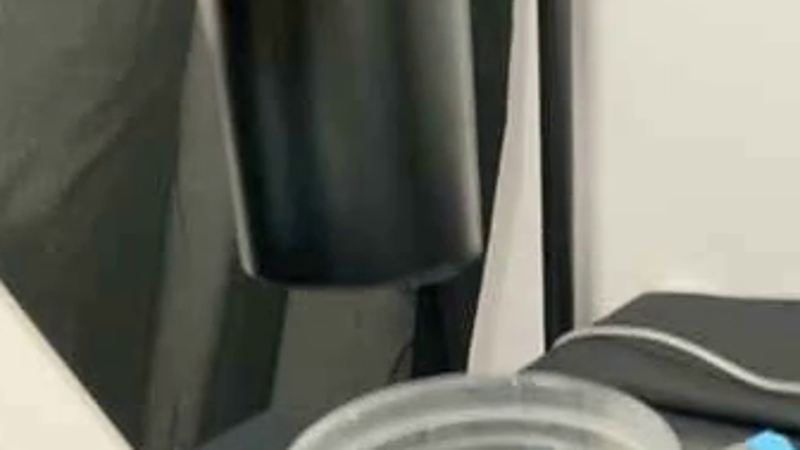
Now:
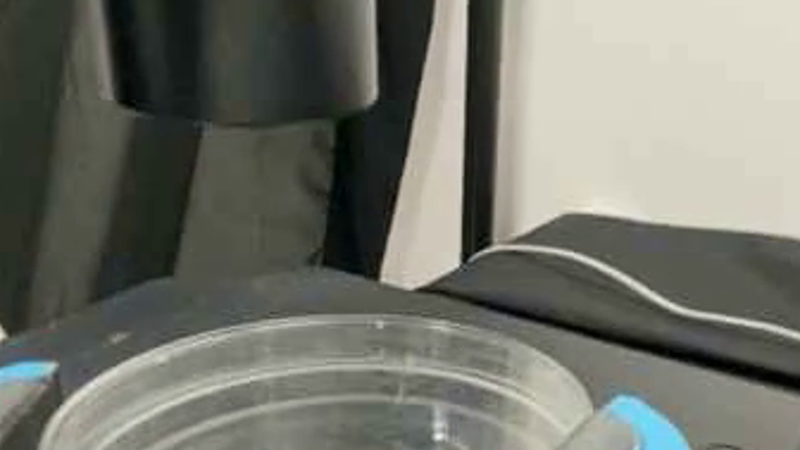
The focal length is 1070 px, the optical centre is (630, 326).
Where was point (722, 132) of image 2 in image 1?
[793, 204]
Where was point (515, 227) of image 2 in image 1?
[595, 310]
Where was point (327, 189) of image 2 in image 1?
[415, 285]
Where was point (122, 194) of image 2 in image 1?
[229, 309]
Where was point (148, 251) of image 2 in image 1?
[254, 361]
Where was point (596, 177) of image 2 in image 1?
[672, 256]
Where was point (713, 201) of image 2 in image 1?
[789, 271]
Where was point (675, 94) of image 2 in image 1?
[743, 171]
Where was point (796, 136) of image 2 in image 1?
out of view
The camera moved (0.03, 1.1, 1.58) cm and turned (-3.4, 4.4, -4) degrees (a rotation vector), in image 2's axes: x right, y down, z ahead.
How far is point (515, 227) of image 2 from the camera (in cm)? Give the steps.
Match in image 1: (595, 310)
Lens distortion: small
Without the rotation = (595, 310) rotated by (3.4, -4.4, 4) degrees = (516, 241)
Shift in y = 241 - 227 = 14 px
Pixels from centre = 241 - 326 = -85 px
Depth = (focal length * move down - pixels from centre * move ahead) / shift = (1070 * 1.1 - (-85) * 1.58) / 14 = (1177 - (-134.3)) / 14 = 1311.3 / 14 = 93.7 cm
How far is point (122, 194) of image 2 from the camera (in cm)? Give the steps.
Match in image 1: (229, 309)
Lens distortion: small
Without the rotation = (229, 309) rotated by (3.4, -4.4, 4) degrees = (135, 212)
Shift in y = 212 - 194 = 18 px
Pixels from centre = 212 - 326 = -114 px
Depth = (focal length * move down - pixels from centre * move ahead) / shift = (1070 * 1.1 - (-114) * 1.58) / 18 = (1177 - (-180.12)) / 18 = 1357.12 / 18 = 75.4 cm
